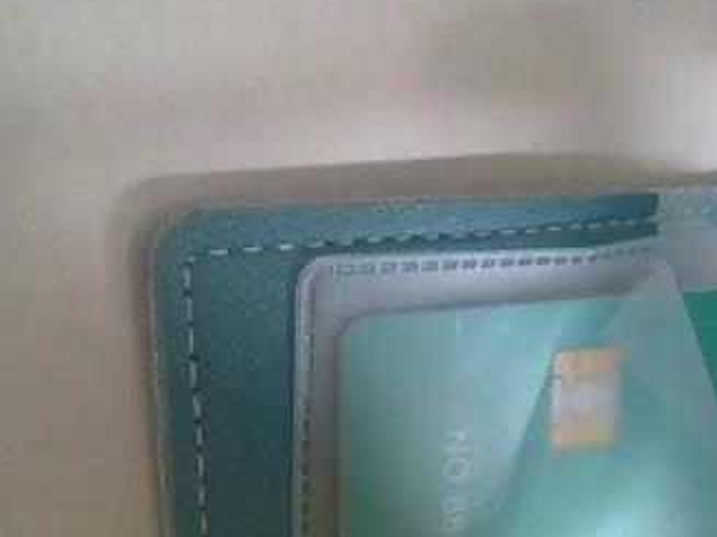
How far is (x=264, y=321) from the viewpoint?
0.265 feet

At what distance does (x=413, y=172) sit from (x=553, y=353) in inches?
0.93

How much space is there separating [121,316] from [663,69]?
6.9 cm

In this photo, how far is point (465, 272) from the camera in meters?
0.087

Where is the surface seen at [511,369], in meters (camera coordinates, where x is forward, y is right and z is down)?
(0.087, 0.016, 0.010)

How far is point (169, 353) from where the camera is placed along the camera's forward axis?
0.252 ft

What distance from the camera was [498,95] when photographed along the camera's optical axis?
9.3cm

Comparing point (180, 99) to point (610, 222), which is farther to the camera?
point (610, 222)

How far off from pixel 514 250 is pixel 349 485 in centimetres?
3.0

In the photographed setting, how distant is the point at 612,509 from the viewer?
9.4cm

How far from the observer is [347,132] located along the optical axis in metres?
0.084

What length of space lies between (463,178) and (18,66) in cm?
4.4

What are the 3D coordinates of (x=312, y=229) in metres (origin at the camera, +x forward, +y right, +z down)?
(0.082, -0.004, -0.004)

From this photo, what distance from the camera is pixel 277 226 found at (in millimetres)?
80

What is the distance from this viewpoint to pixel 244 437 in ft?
0.265

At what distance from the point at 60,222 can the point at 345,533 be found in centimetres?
4.0

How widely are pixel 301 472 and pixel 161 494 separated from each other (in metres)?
0.013

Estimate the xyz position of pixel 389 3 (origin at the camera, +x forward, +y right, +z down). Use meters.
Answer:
(0.085, 0.003, -0.025)

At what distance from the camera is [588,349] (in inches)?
3.59
